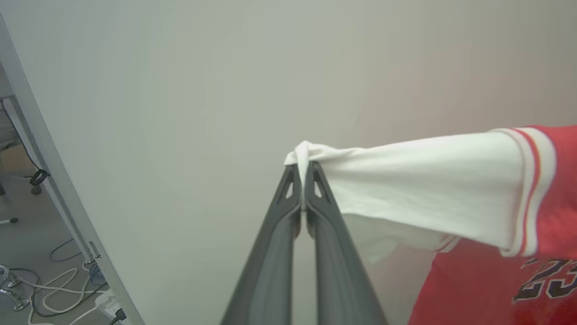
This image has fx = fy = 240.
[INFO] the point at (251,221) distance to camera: 330 millimeters
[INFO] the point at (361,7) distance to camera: 227 millimeters
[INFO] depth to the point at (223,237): 343 millimeters
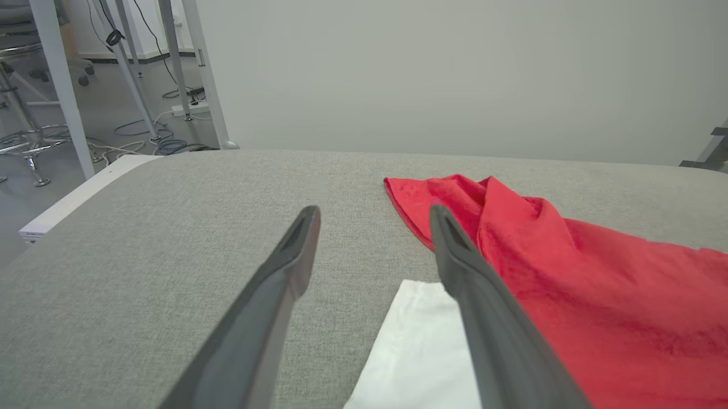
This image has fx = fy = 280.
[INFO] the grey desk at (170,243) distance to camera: 253 millimeters
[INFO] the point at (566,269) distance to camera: 215 millimeters
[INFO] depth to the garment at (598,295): 196 millimeters
